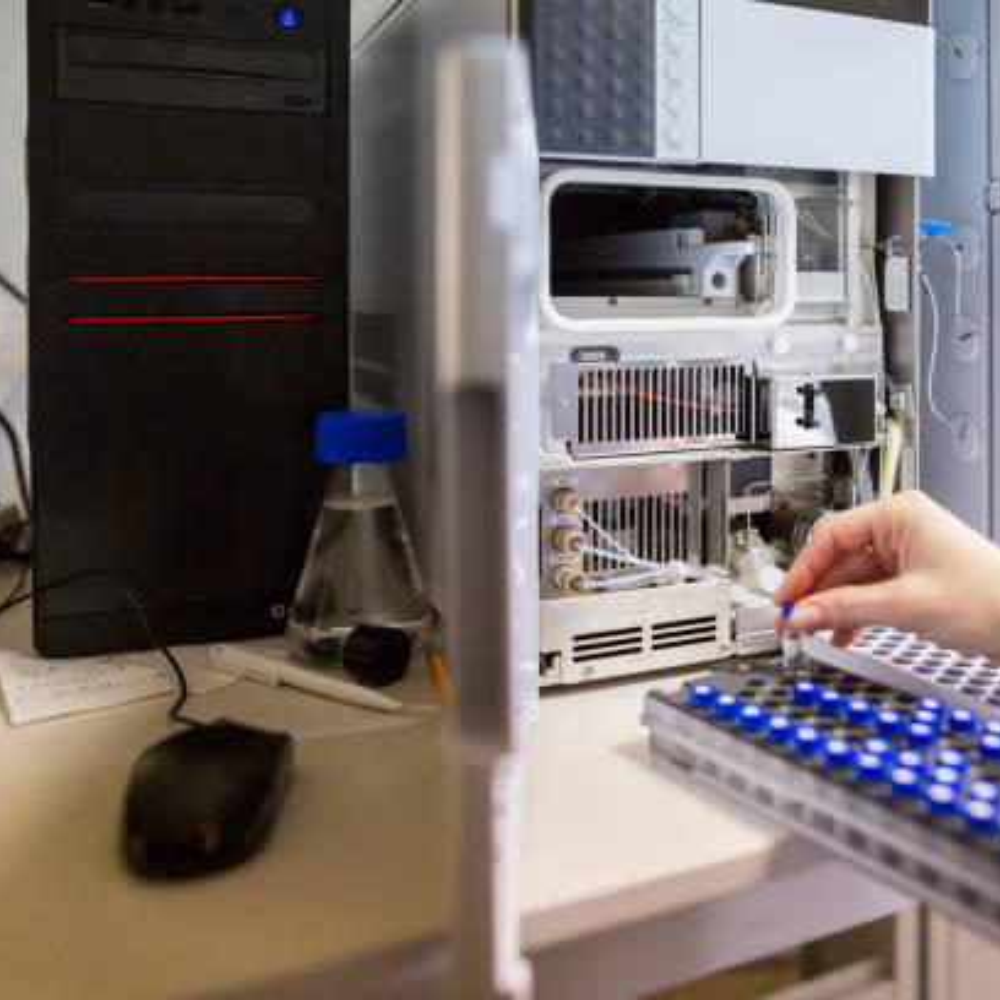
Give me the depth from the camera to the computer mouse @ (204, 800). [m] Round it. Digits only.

0.78

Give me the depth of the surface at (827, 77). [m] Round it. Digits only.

1.03

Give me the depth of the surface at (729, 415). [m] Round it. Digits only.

1.04

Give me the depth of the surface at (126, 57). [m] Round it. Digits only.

1.01

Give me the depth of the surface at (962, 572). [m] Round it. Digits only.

0.91

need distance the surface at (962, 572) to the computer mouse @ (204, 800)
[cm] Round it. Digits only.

38

